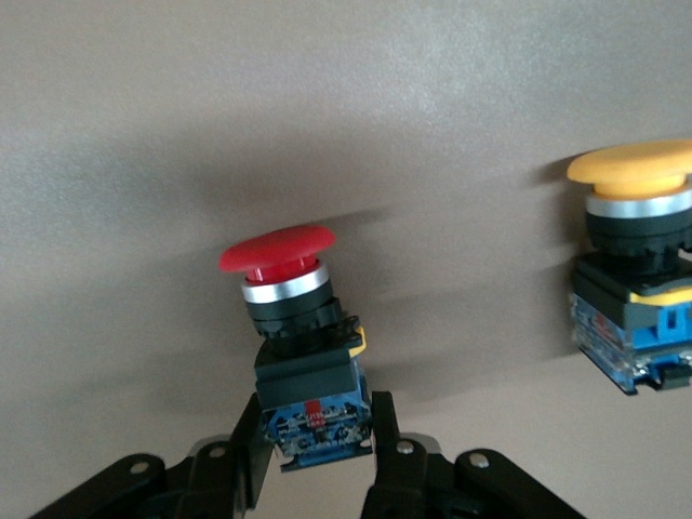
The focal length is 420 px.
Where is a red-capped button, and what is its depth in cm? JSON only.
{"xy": [277, 256], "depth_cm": 12.9}
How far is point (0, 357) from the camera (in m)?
0.17
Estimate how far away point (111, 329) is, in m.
0.17
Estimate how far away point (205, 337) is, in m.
0.17
